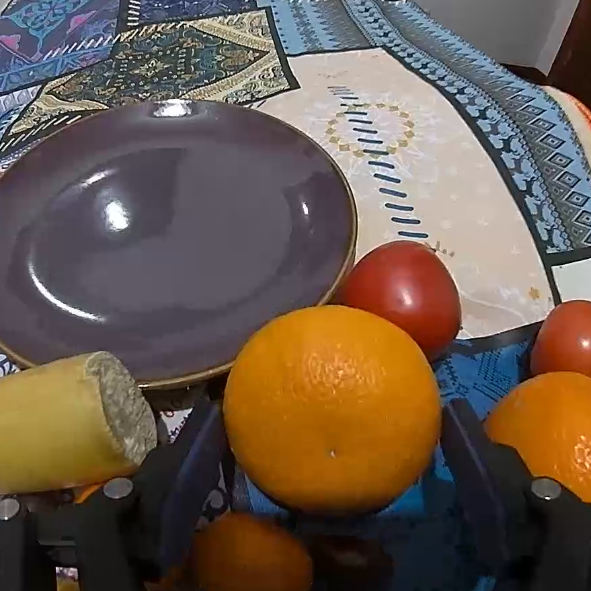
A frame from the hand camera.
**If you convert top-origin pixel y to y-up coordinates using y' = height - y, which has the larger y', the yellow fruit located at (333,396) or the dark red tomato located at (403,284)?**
The dark red tomato.

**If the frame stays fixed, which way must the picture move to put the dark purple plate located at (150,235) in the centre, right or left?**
Right.

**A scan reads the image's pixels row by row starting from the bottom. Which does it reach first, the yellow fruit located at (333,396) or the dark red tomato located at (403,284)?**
The yellow fruit.

